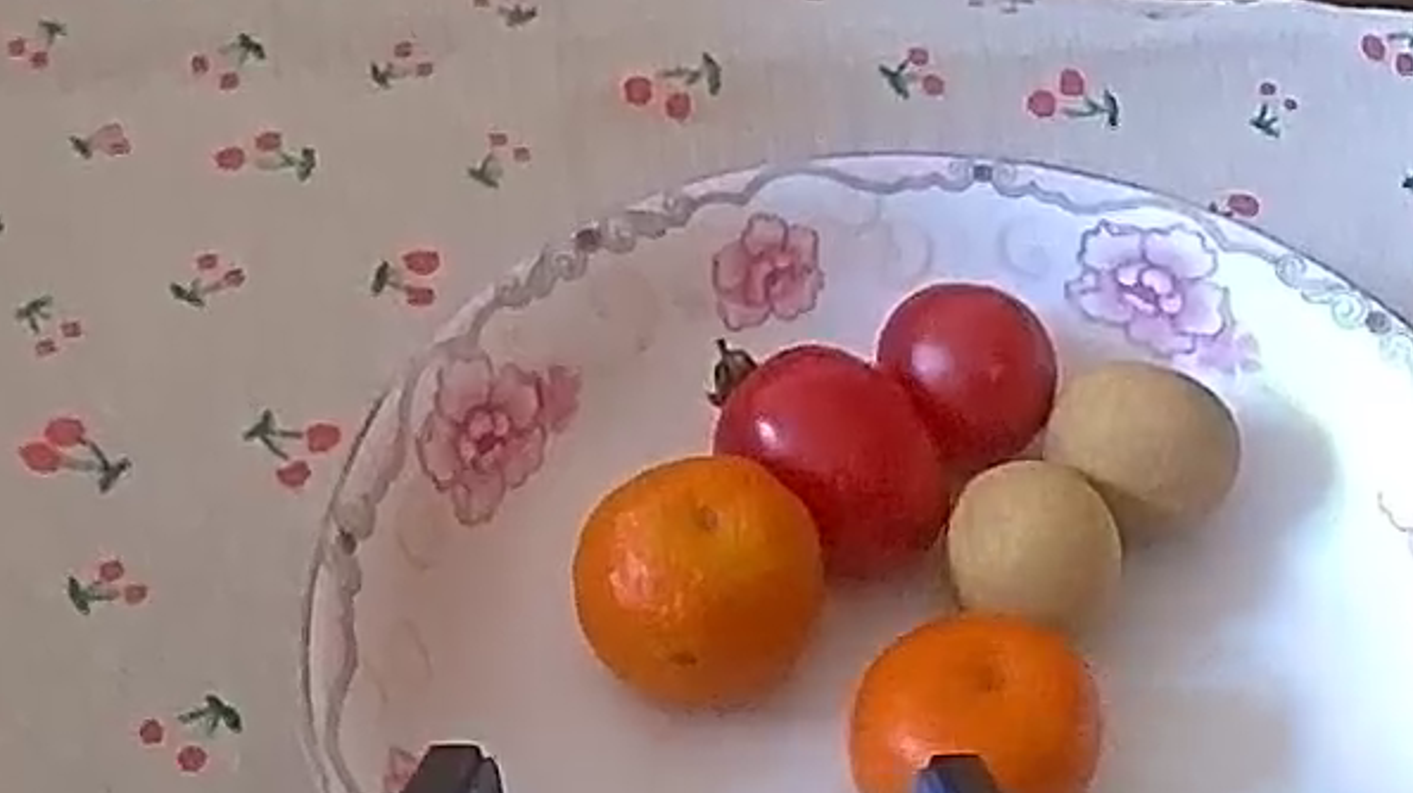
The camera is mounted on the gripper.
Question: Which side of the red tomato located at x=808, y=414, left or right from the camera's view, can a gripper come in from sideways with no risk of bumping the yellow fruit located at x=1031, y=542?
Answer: left

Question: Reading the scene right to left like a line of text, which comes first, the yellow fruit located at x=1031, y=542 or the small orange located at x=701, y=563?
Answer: the yellow fruit

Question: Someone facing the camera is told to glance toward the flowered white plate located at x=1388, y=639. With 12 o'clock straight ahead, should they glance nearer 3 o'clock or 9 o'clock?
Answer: 9 o'clock

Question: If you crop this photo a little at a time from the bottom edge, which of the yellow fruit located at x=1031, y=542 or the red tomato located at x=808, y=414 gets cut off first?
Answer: the yellow fruit

